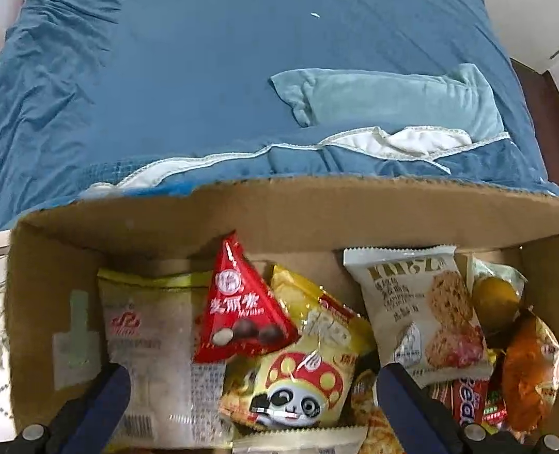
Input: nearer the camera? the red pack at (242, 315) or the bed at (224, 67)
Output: the red pack
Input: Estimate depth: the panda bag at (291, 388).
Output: 6.5 inches
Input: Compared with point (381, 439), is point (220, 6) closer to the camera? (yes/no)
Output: no
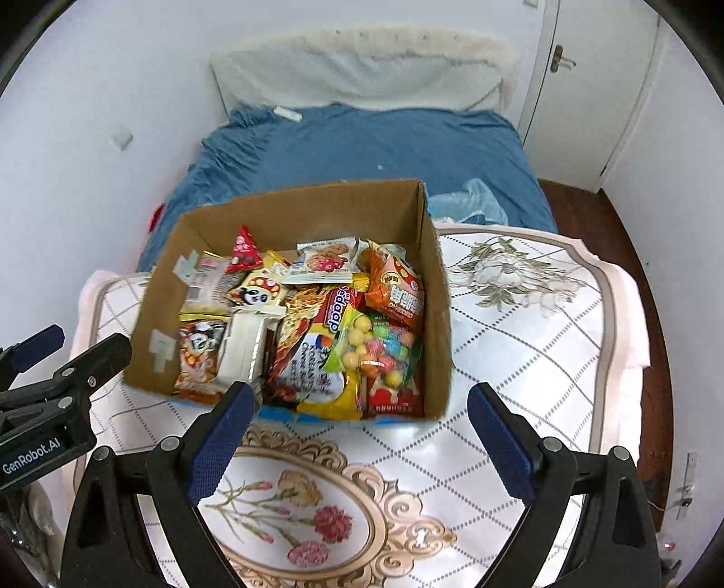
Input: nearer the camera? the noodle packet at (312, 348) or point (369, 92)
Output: the noodle packet at (312, 348)
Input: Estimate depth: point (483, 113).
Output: 40.3 inches
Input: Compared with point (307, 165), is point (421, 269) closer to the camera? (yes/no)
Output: yes
